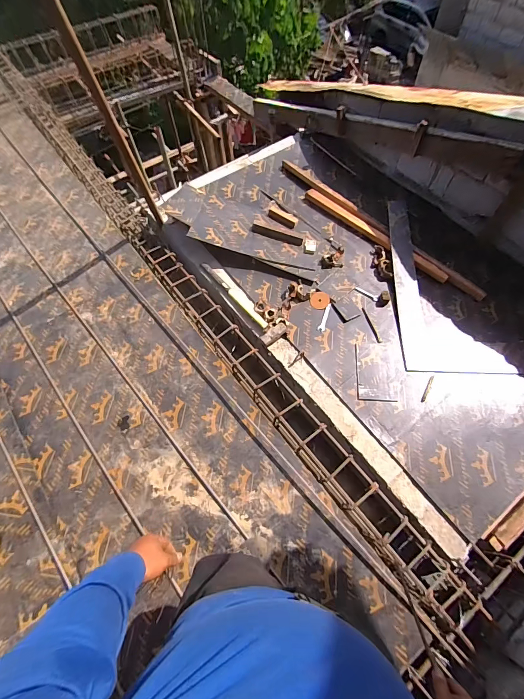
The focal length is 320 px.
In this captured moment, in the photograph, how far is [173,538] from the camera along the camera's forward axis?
4.123 ft

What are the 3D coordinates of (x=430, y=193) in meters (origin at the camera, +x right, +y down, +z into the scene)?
(1.095, -1.016, 2.098)

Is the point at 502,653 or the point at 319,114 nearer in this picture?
the point at 502,653

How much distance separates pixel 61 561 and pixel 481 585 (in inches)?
62.01

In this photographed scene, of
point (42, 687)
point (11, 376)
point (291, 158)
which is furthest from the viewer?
point (291, 158)

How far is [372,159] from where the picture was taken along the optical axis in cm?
218.7

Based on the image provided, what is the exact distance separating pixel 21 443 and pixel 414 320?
6.638 feet

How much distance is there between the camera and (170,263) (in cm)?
193.0

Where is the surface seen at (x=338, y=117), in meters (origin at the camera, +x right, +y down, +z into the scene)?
(0.516, -1.568, 2.181)

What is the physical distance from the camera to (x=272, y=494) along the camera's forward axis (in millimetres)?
1325

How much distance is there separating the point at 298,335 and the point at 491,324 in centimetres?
100.1

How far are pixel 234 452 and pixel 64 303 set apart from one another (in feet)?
4.172

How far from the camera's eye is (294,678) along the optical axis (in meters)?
0.260

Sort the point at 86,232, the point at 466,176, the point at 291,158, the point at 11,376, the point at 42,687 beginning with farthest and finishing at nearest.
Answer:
the point at 291,158, the point at 86,232, the point at 466,176, the point at 11,376, the point at 42,687

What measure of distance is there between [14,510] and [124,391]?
0.627 meters

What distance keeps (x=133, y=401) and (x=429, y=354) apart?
158.9 cm

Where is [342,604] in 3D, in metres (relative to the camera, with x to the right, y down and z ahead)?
(0.288, 0.910, 1.152)

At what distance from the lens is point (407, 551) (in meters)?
1.277

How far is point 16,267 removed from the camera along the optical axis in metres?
1.921

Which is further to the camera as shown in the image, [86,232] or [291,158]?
[291,158]

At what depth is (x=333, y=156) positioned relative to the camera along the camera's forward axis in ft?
7.545

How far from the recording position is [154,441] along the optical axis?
1.445 meters
